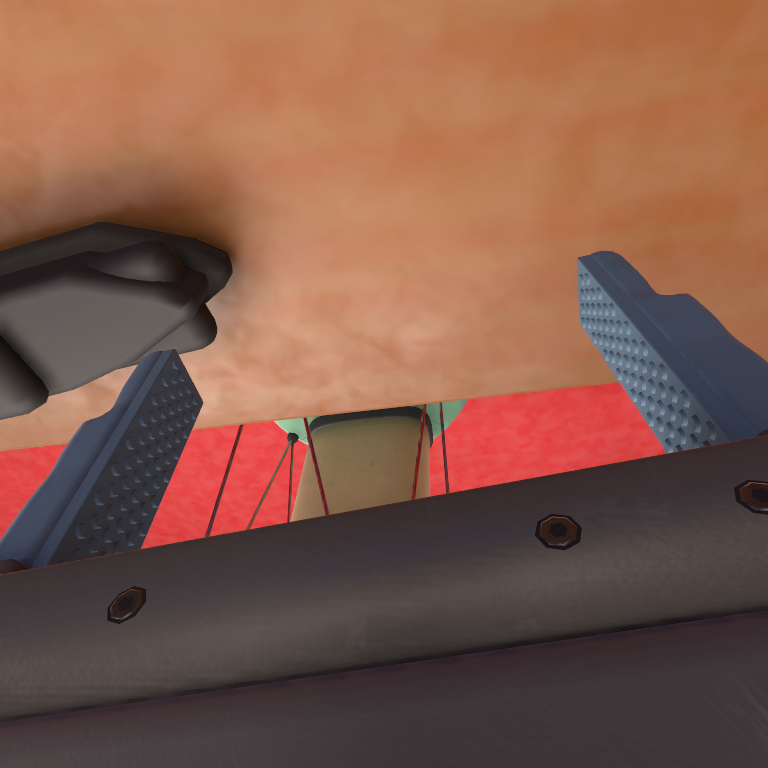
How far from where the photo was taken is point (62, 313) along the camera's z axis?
1.053 feet

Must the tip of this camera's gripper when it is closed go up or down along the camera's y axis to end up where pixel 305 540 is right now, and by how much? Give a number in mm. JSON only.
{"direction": "down", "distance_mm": 33}

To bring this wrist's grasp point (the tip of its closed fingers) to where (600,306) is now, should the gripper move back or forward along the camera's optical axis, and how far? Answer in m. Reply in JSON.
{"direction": "back", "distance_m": 0.024}

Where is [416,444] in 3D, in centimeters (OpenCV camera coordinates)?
(6.9, 12.8, 114.6)

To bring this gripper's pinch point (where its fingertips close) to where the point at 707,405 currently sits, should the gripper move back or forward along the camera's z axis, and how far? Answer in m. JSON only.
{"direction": "back", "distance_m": 0.066}

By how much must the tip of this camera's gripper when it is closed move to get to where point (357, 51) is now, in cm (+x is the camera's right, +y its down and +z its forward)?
(-1.1, -15.6, 12.5)

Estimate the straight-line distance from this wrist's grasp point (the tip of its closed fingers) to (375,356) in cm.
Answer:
25.2

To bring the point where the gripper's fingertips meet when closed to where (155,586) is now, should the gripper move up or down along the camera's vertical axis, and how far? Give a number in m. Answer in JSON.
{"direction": "down", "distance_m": 0.038}

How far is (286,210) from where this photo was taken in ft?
1.097

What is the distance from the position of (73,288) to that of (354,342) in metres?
0.180

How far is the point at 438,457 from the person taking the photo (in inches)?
64.94

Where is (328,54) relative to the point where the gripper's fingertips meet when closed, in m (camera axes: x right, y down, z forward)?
(-0.026, -0.155, 0.127)

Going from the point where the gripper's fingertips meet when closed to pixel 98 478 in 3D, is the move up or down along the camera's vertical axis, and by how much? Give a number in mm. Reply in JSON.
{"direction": "down", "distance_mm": 33}

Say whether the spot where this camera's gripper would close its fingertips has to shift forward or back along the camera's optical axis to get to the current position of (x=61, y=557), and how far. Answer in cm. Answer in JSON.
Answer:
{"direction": "back", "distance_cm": 5.6}

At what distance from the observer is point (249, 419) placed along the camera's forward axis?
1.491 ft

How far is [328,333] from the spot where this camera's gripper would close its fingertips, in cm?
24.5

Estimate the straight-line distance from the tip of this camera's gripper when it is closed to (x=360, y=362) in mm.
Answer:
257

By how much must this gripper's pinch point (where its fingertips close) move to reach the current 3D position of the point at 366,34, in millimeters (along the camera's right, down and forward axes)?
(-6, -161, 120)

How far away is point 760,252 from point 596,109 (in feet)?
0.469

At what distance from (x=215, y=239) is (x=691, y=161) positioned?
0.936 feet
